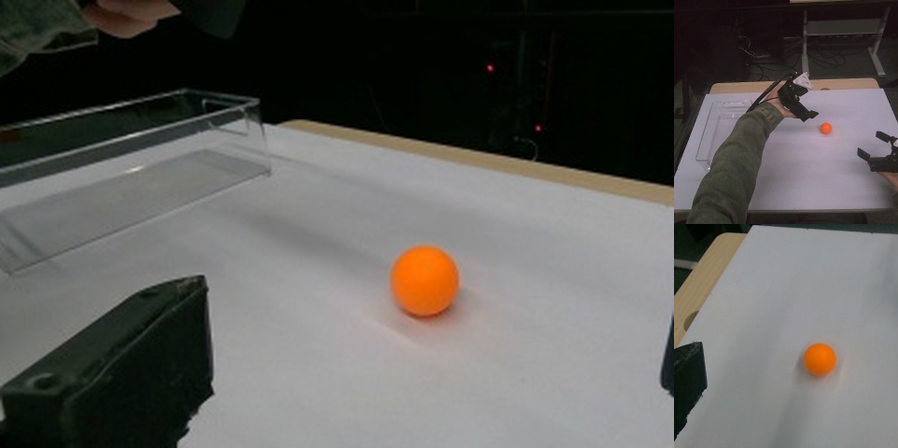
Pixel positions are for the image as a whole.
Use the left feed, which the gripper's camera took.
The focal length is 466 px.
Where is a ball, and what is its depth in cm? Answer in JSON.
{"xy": [425, 280], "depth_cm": 25.3}
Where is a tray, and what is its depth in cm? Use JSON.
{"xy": [99, 173], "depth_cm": 37.1}
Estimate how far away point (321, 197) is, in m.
0.445
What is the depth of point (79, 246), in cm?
38.7
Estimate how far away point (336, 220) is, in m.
0.397
